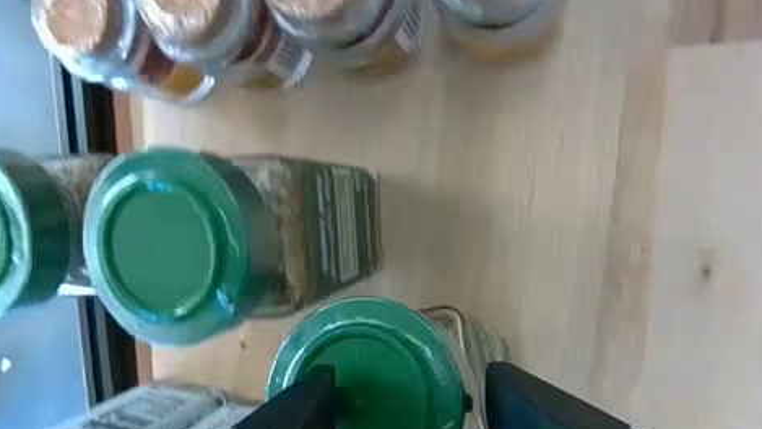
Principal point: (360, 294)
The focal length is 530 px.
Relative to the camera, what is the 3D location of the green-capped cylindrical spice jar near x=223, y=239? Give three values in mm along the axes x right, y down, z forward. (-29, -11, 111)
